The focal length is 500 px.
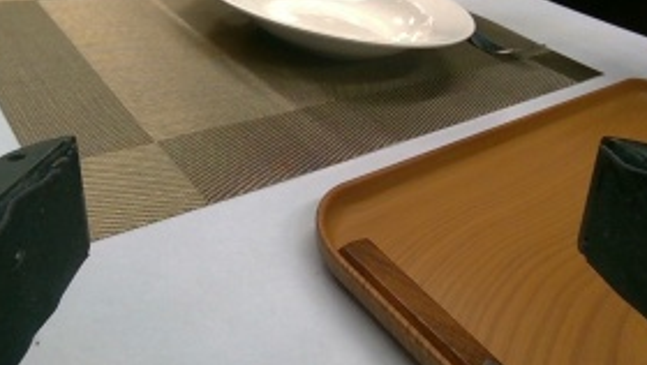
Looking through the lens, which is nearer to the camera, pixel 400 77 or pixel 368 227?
pixel 368 227

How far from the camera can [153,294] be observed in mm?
169

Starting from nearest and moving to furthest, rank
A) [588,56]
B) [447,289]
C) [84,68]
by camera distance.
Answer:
[447,289] < [84,68] < [588,56]

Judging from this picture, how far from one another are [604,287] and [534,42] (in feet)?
1.110

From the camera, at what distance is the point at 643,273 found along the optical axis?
8.5cm

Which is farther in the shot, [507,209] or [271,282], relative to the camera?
[507,209]

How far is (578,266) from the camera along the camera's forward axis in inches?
8.90

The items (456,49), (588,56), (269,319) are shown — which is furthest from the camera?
(588,56)

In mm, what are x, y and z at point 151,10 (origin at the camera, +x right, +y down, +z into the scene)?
(-133, -133, 368)

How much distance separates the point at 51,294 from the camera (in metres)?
0.078

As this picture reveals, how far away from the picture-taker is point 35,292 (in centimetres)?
7.3

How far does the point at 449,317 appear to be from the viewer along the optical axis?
0.172 meters

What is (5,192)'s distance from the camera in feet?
0.216

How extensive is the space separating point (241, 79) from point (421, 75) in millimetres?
141

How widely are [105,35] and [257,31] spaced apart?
114 mm

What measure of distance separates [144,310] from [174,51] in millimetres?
205

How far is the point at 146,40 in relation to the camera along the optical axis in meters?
0.325

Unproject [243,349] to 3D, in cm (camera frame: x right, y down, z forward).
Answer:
(-2.6, 5.3, 16.1)

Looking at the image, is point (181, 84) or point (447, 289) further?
point (181, 84)

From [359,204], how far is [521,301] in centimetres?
7.3

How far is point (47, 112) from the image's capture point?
0.235 metres

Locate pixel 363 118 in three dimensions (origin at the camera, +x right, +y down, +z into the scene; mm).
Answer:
(23, -38, 300)

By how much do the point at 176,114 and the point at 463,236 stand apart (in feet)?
0.504
